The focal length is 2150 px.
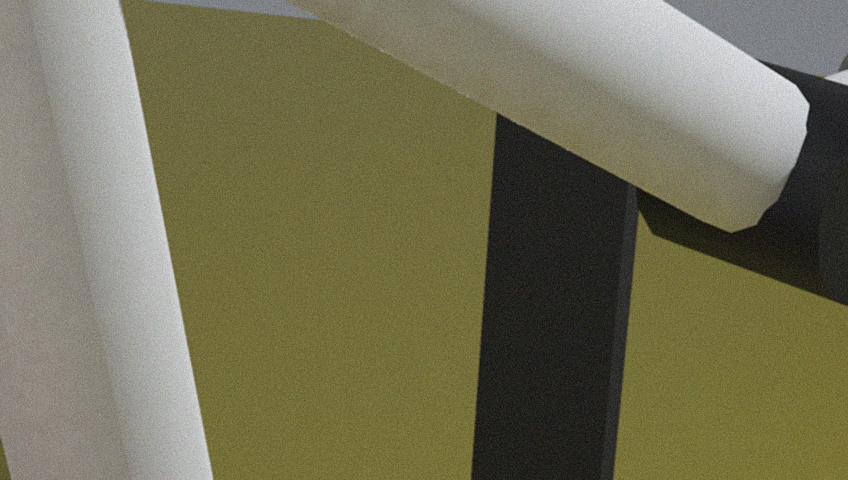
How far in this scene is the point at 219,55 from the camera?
4.86m

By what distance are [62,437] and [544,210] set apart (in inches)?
55.47

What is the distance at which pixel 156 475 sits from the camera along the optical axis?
600 millimetres

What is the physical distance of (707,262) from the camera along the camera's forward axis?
148.50 inches

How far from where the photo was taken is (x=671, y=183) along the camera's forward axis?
70.1 centimetres

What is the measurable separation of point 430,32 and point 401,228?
3.24 metres

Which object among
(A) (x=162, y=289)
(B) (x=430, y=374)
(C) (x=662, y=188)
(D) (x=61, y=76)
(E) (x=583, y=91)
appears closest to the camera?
(D) (x=61, y=76)

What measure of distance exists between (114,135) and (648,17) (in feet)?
0.62

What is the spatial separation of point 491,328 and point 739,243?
1.29 m

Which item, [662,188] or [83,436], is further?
[662,188]

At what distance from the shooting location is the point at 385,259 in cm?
369.7

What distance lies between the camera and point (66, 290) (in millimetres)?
563

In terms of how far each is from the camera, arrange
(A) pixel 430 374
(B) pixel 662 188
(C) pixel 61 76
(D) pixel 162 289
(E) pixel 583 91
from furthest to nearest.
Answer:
(A) pixel 430 374, (B) pixel 662 188, (E) pixel 583 91, (D) pixel 162 289, (C) pixel 61 76

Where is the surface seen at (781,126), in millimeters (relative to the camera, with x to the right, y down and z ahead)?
(118, -38, 711)

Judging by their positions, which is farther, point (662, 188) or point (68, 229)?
point (662, 188)

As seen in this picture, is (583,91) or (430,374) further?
(430,374)

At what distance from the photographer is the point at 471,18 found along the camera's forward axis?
0.61 metres

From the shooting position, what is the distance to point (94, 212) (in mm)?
557

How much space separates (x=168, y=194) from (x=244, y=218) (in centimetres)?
18.4

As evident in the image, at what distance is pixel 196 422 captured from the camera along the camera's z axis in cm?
61.5

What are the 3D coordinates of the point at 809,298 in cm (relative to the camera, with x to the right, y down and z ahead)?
(65.3, 9.9, 363.5)

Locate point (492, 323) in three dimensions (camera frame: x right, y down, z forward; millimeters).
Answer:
(65, 79, 2025)

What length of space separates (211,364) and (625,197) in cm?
139.6
